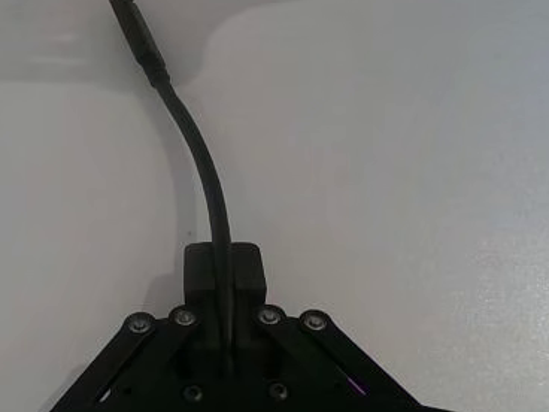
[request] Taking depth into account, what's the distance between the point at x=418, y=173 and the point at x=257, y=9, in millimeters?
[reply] Straight line: 100 mm.
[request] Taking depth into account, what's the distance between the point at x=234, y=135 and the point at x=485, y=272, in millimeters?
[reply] Straight line: 100 mm.
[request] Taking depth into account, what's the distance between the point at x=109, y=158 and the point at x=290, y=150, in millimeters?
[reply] Straight line: 69 mm.
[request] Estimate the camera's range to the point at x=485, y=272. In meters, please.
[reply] 0.208 m or so.
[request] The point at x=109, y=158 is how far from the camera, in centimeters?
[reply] 22.1 cm or so.
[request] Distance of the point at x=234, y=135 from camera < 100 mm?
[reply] No
